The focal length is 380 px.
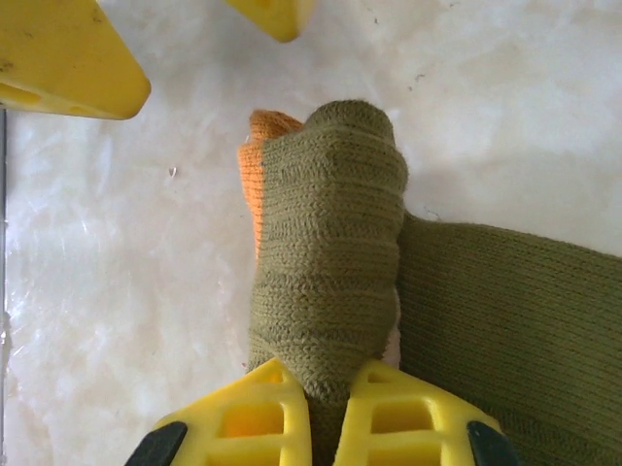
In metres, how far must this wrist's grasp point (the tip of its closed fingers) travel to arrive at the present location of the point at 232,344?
0.046

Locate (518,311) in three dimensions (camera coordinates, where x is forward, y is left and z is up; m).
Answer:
(0.106, -0.058, -0.021)

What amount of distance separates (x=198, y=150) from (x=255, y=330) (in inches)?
4.04

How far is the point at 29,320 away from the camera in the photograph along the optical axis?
0.156 meters

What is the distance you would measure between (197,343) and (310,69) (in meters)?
0.118

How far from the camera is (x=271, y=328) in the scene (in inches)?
3.12

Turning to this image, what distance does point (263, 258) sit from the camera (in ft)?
0.280

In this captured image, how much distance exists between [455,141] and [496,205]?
2.7cm

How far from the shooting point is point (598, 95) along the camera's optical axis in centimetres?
12.6

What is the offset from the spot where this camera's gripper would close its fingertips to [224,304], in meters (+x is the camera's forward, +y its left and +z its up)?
(0.042, 0.031, 0.011)

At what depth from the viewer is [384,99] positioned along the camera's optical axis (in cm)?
14.6

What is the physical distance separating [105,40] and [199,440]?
0.108 meters

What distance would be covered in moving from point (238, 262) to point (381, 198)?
0.071m

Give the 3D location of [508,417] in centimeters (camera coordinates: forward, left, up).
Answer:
(9.9, -5.2, -4.7)

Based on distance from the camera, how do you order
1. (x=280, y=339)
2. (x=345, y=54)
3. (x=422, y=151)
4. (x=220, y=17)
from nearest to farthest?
(x=280, y=339) < (x=422, y=151) < (x=345, y=54) < (x=220, y=17)

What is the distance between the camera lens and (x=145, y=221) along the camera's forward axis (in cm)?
15.7

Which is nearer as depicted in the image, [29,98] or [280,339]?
[280,339]

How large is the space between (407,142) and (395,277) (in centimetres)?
6.8

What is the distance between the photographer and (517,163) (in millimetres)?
125

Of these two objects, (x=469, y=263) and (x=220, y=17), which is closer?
(x=469, y=263)

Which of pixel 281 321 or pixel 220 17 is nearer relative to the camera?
pixel 281 321

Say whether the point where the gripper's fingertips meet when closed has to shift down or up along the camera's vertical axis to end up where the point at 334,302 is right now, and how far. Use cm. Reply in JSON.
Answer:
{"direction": "up", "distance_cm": 2.2}

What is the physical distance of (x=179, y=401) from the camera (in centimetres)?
12.8

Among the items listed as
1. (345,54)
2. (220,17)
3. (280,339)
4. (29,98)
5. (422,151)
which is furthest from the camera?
(220,17)

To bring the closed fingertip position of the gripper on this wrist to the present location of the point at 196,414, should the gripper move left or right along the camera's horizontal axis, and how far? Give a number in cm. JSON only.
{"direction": "left", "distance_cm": 2.1}

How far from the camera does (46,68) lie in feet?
0.319

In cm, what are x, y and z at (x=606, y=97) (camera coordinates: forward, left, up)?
(12.5, -9.7, 4.6)
